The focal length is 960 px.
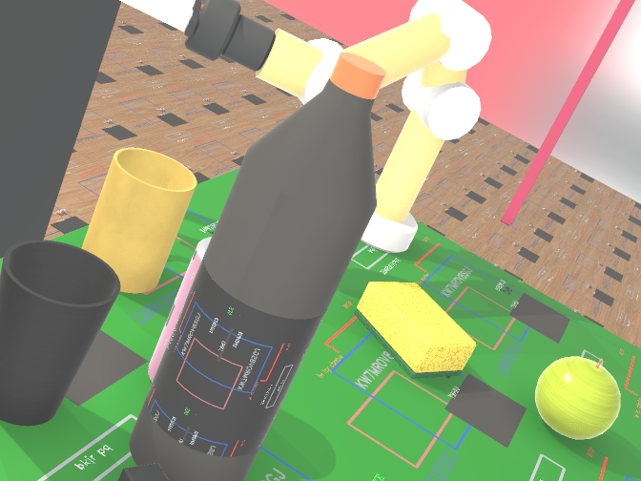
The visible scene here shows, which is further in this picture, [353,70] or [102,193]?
[102,193]

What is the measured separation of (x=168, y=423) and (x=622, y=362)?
0.70 m

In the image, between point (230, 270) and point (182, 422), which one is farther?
point (182, 422)

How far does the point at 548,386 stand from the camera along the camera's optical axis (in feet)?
2.99

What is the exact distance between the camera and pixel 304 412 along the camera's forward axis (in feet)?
2.60

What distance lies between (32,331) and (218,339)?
0.385 ft

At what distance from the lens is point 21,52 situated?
125.3 centimetres

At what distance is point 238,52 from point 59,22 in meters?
0.48

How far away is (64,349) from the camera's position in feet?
2.03

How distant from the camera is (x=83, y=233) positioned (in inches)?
35.54

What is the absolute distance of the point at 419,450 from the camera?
0.81m

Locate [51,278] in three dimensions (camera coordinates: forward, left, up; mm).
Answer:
(663, 186, -26)

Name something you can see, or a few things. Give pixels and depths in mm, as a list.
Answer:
- mug (139, 216): 809 mm
- cup (43, 327): 603 mm
- sponge (414, 329): 914 mm
- bottle (264, 283): 580 mm

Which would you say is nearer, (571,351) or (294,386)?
(294,386)

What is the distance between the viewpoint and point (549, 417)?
91.3 centimetres

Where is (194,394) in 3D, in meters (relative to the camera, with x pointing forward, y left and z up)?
(0.619, 0.082, -0.100)

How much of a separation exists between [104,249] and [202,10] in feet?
0.79

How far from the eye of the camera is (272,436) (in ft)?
2.45
